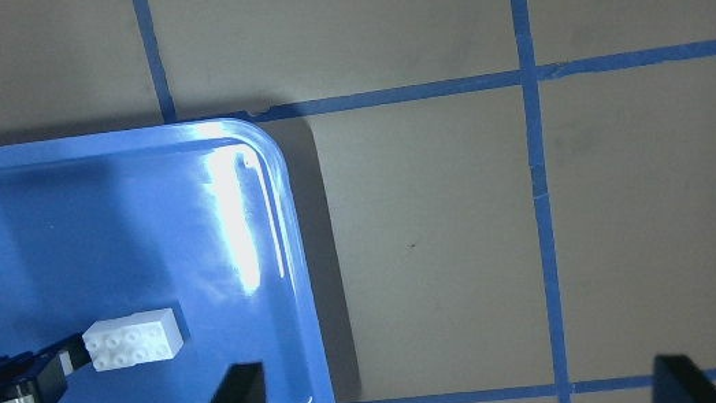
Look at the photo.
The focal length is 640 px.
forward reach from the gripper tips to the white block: 0.294 meters.
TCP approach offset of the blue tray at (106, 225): 0.303 meters.
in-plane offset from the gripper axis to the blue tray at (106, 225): 0.234 meters left, 0.037 meters down.
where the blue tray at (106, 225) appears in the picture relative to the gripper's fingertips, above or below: Above.
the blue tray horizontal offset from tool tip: 0.234 meters left.
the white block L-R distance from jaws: 0.208 meters left.
